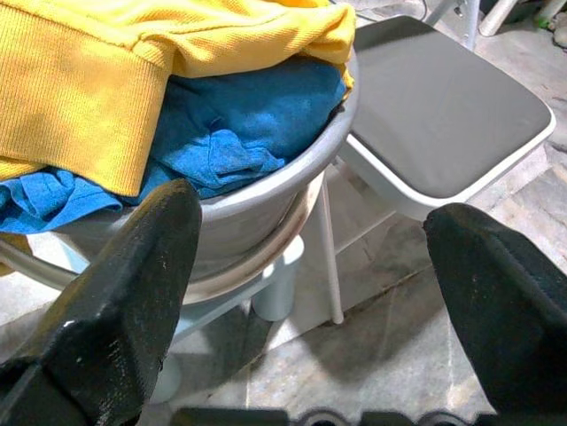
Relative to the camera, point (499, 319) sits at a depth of 2.8 inches.
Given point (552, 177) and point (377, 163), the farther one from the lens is point (552, 177).
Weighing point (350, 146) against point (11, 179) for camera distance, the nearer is point (11, 179).
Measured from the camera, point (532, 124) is 23.3 inches away.
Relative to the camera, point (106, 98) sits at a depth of 6.7 inches.
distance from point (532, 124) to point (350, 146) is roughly 13.2 inches
